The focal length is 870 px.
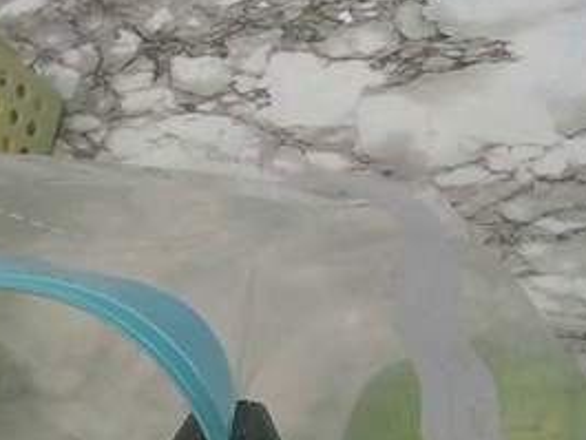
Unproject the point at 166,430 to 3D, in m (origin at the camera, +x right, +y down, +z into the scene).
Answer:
(-0.061, 0.102, 0.412)

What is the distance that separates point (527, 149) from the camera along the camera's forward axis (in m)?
0.39

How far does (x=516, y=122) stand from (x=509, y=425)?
0.14 meters

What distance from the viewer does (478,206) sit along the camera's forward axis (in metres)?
0.39

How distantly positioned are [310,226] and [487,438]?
12.9 cm

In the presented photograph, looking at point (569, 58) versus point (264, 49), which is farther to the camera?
point (264, 49)

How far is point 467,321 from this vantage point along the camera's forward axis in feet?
1.21

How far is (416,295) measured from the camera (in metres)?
0.38

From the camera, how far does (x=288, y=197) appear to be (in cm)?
42.4

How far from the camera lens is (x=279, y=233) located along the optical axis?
16.42 inches

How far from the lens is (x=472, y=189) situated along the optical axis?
1.296 ft

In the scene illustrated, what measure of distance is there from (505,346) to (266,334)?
10.7 cm

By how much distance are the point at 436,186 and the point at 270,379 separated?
11.6cm

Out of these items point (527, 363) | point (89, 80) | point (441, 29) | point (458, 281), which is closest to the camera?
point (527, 363)

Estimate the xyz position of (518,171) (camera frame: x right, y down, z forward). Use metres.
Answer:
(0.099, -0.021, 0.390)

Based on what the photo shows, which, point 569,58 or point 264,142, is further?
point 264,142

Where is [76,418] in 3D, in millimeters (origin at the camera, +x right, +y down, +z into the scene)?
(-111, 102, 434)

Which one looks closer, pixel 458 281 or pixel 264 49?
pixel 458 281

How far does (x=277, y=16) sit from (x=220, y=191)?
0.10 meters

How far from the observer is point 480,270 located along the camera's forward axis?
1.244 feet

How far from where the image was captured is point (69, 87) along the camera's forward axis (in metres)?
0.51

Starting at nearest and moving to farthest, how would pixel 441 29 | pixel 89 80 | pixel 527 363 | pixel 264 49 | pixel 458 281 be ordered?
pixel 527 363
pixel 458 281
pixel 441 29
pixel 264 49
pixel 89 80

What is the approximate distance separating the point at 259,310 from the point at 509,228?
0.12m
